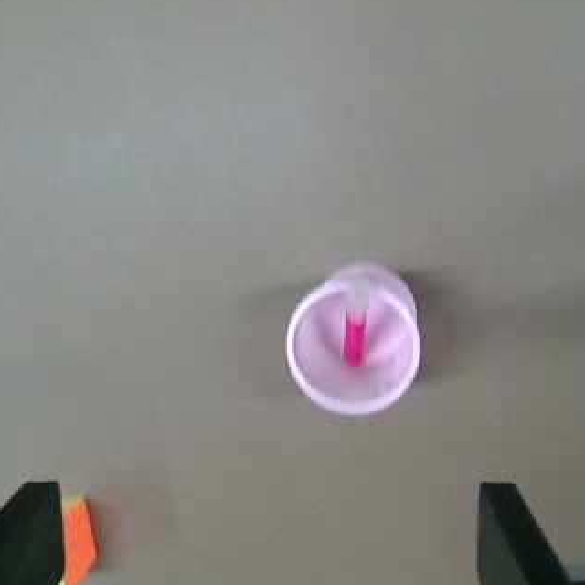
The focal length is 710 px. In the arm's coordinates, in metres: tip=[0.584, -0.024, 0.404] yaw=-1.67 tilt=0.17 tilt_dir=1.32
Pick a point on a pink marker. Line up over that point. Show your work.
Pink marker: pixel (357, 291)
Where the gripper would land: (389, 305)
Gap right in the image ≈ -0.014 m
Gap up in the image ≈ 0.022 m
Image right, in the arm's axes = (cos(yaw), sin(yaw)) = (cos(-1.67), sin(-1.67)) = (-0.099, -0.995)
Image up, in the arm's axes = (-sin(yaw), cos(yaw)) = (0.995, -0.099)
Move = gap right * image right + gap up * image up = -0.014 * (-0.099, -0.995) + 0.022 * (0.995, -0.099) = (0.023, 0.012) m
New position = tip + move = (0.584, -0.024) + (0.023, 0.012) = (0.607, -0.012) m
Distance to move = sqrt(0.023^2 + 0.012^2) = 0.026 m
Lined up before moving (within 0.02 m)? 0.026 >= 0.02, so no
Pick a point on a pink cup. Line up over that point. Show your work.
Pink cup: pixel (344, 388)
Where the gripper would land: (389, 305)
Gap right in the image ≈ -0.030 m
Gap up in the image ≈ -0.054 m
Image right, in the arm's axes = (cos(yaw), sin(yaw)) = (cos(-1.67), sin(-1.67)) = (-0.099, -0.995)
Image up, in the arm's axes = (-sin(yaw), cos(yaw)) = (0.995, -0.099)
Move = gap right * image right + gap up * image up = -0.030 * (-0.099, -0.995) + (-0.054) * (0.995, -0.099) = (-0.051, 0.035) m
New position = tip + move = (0.584, -0.024) + (-0.051, 0.035) = (0.533, 0.011) m
Distance to move = sqrt((-0.051)^2 + 0.035^2) = 0.062 m
Lined up before moving (within 0.02 m)? 0.062 >= 0.02, so no
